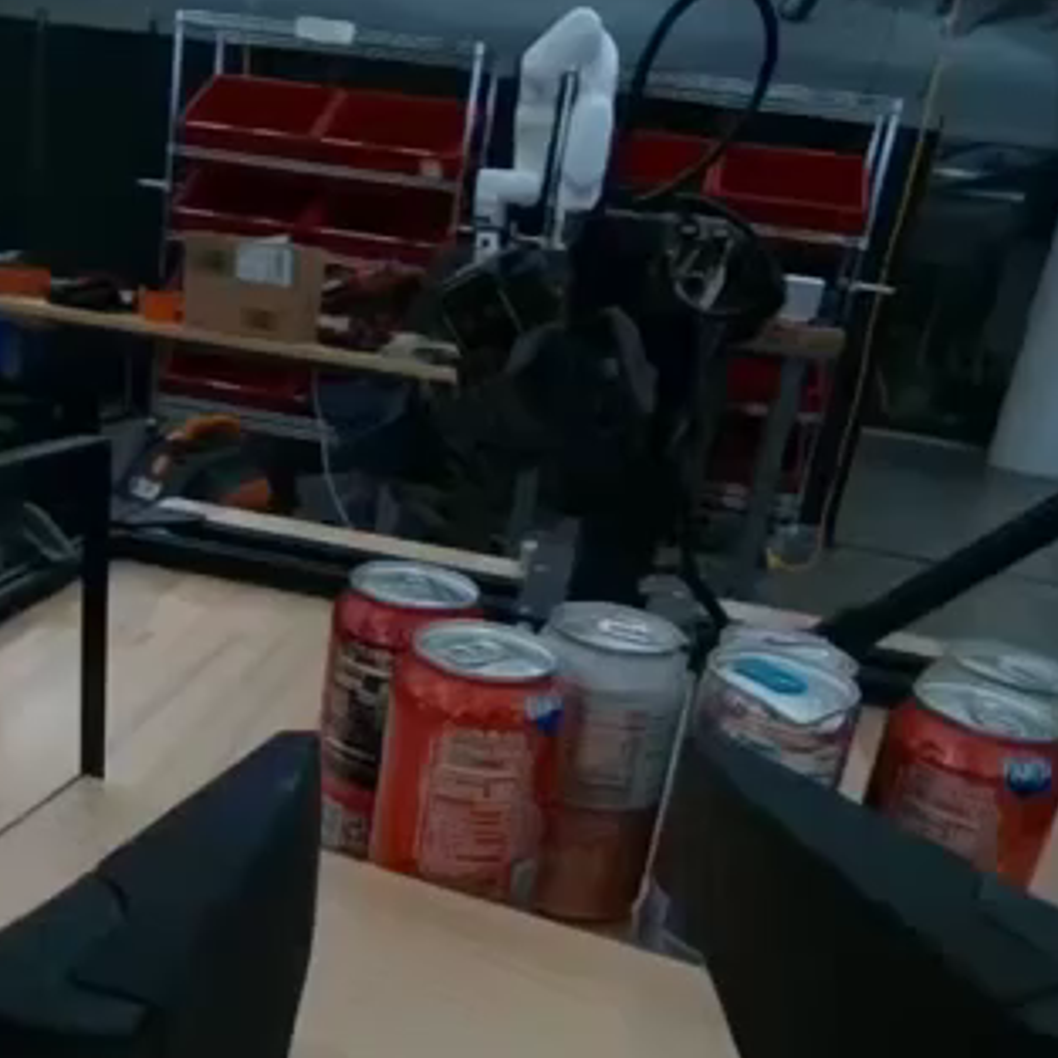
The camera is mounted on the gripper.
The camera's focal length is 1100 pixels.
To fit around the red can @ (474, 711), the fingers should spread 6.0 cm.
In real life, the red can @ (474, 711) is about 9.8 cm long.
